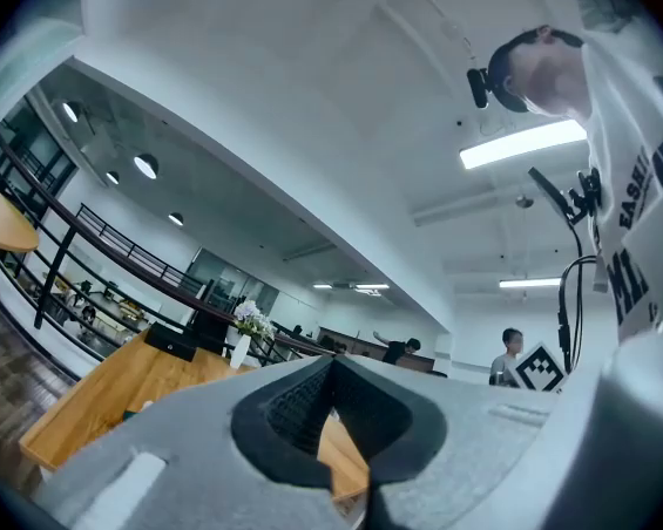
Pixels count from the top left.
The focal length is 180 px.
Question: quick q: the point at x=387, y=228 under 3 metres from the cam?
Answer: Yes.

Question: quick q: the point at x=354, y=314 under 12 metres from the cam?
Answer: Yes.

Question: quick q: the point at x=421, y=142 under 1 metre from the cam?
Answer: No.

Question: quick q: the point at x=283, y=321 under 4 metres from the cam?
Answer: No.

Question: quick q: the point at x=310, y=240 under 4.1 metres from the cam?
Answer: No.

Question: quick q: the point at x=401, y=143 under 4 metres from the cam?
Answer: Yes.

Question: How far back from the lens is the point at x=499, y=283 (meters)?
Answer: 3.04 metres.

Question: How far are the point at x=310, y=240 and the point at x=401, y=143 from each other (meters)?
Answer: 3.86 metres.

